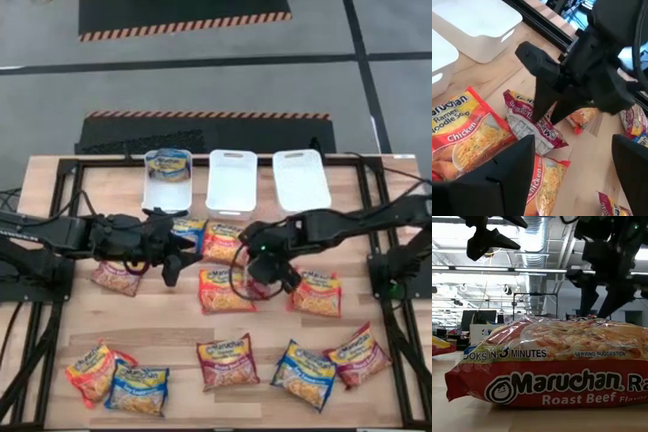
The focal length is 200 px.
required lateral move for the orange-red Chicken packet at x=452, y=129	left
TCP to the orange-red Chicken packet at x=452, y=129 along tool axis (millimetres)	156
